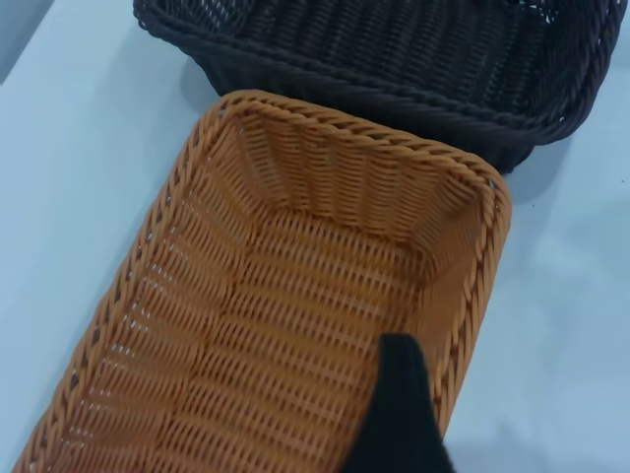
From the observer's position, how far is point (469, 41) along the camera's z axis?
50.5 cm

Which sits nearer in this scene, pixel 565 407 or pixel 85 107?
pixel 565 407

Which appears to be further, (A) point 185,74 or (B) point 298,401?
(A) point 185,74

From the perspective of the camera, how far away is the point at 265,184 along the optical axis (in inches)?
16.97

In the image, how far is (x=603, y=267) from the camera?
412 mm

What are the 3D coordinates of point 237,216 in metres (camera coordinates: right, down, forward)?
(-0.059, -0.019, 0.422)

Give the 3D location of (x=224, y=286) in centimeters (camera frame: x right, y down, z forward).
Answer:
(-6.7, 2.9, 41.7)

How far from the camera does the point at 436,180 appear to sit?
0.351 meters

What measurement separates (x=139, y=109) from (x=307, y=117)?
22.8 centimetres

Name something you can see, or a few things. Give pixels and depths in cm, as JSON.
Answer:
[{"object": "black basket", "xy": [394, 50], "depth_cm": 51.1}, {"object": "brown basket", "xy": [286, 306], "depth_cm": 41.4}]

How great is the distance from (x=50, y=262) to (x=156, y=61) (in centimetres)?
20.3

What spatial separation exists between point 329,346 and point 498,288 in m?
0.121

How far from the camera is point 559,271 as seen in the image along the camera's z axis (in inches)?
16.23

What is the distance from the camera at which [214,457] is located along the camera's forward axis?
1.252 ft

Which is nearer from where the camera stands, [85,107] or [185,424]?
[185,424]

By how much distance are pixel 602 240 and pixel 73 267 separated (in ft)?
1.282

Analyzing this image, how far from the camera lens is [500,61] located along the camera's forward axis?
494 millimetres

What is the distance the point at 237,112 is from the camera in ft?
1.221
